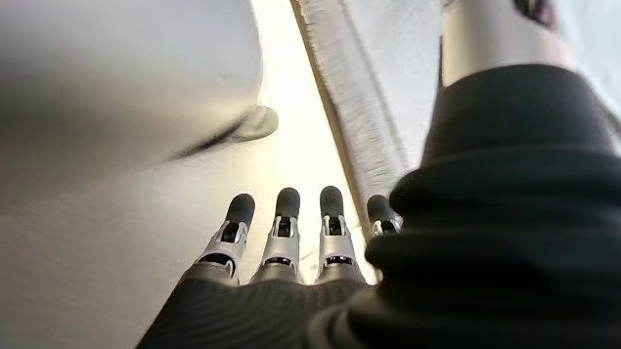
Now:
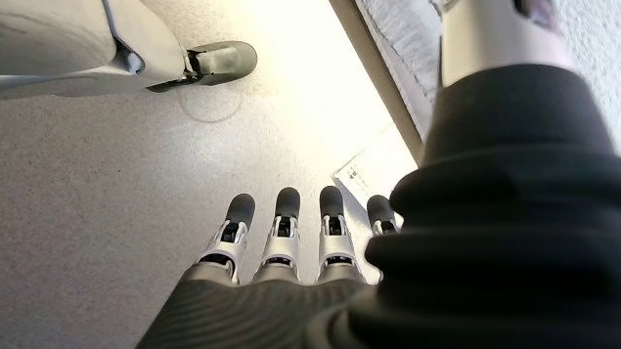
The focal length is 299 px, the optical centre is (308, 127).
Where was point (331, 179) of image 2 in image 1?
hidden
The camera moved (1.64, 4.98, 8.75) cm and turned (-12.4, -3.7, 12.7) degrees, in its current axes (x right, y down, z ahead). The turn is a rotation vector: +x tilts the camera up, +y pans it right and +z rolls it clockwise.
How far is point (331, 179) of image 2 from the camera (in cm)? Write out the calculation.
Match in image 1: hidden, so can't triangulate
Depth by eye ≈ 57.1 cm
